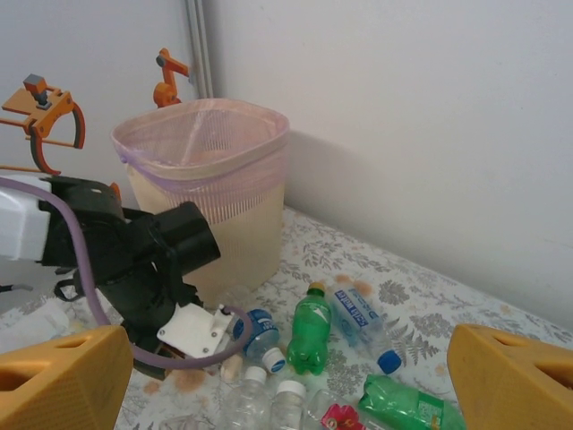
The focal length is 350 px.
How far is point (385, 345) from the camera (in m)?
0.556
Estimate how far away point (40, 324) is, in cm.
54.0
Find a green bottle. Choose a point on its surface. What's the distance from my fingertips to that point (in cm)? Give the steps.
Where the fingertips would meet: pixel (289, 342), depth ~ 9.4 cm
Green bottle: pixel (307, 353), depth ~ 50.7 cm
Ahead = object depth - fingertip depth = 50.7 - 9.4 = 41.3 cm
Right of the fingertips ~ 2.8 cm
Down from the fingertips ~ 16.6 cm
Straight-line distance = sqrt(ahead**2 + right**2 + down**2) = sqrt(41.3**2 + 2.8**2 + 16.6**2) = 44.6 cm
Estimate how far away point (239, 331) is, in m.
0.532
